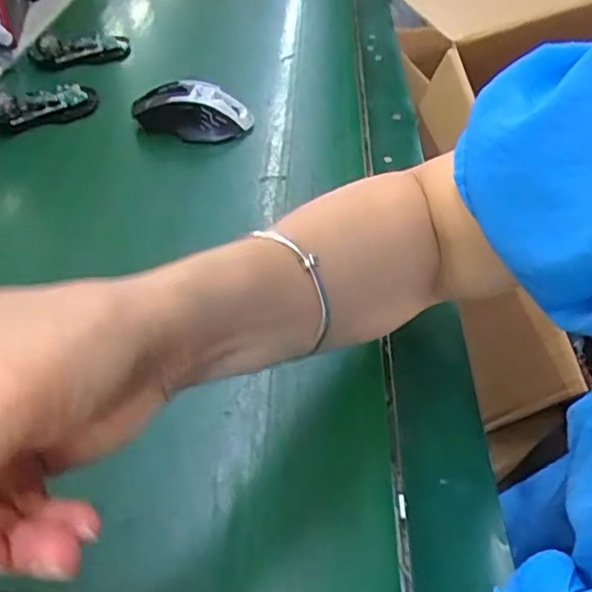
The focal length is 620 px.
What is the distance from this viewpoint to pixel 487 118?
28.2cm

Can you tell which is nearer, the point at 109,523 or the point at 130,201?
the point at 109,523

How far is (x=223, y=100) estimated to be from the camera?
587 mm

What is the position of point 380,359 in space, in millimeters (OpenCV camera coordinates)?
(52, 38, 378)

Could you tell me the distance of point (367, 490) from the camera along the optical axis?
1.114ft

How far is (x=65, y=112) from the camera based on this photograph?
605 millimetres

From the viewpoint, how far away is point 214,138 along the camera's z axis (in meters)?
0.581

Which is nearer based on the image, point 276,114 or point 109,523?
point 109,523

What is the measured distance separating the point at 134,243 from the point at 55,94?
0.169 meters

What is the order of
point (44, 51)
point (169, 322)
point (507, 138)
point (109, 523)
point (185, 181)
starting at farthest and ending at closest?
point (44, 51) > point (185, 181) > point (109, 523) > point (507, 138) > point (169, 322)

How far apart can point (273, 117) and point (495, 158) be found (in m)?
0.387

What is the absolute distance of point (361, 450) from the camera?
35.1cm

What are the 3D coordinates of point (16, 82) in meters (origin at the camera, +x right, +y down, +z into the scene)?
(-0.308, -0.235, 0.686)

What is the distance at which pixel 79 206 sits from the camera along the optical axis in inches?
24.25

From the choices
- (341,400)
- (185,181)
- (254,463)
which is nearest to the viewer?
(254,463)

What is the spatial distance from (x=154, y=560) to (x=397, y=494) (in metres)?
0.127

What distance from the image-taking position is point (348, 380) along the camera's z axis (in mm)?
378

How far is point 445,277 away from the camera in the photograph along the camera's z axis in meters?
0.346

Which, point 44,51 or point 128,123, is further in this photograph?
point 44,51

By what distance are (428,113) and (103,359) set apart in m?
0.578

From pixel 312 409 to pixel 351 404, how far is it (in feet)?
0.079

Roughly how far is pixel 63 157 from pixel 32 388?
0.484m

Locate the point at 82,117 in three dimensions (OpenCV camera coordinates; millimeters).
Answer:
(-207, -174, 605)
